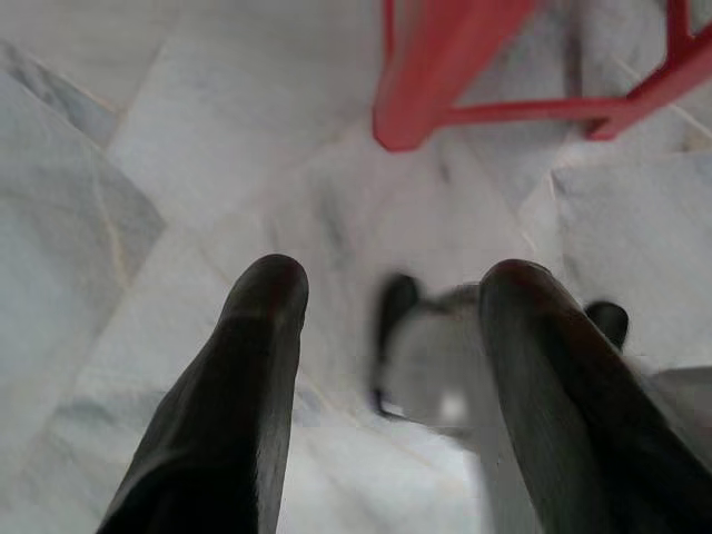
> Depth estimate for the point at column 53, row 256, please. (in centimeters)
63.1 centimeters
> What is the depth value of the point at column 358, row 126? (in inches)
23.9 inches
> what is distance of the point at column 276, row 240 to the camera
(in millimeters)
622 millimeters
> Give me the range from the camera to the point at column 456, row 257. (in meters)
0.621 meters
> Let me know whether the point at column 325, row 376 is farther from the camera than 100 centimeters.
no
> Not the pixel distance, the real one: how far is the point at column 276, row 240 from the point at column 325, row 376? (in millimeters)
202 millimeters
